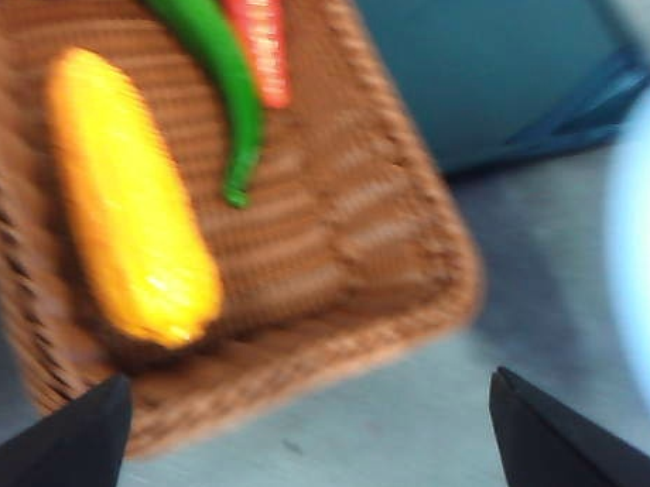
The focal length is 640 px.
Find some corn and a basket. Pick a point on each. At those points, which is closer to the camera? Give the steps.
Corn: pixel (150, 268), depth ≈ 25.4 cm
Basket: pixel (348, 263), depth ≈ 33.6 cm
Comparison: 25.4 < 33.6
Closer: corn
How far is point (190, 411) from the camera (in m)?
0.230
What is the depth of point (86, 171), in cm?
26.5
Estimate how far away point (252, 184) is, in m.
0.336
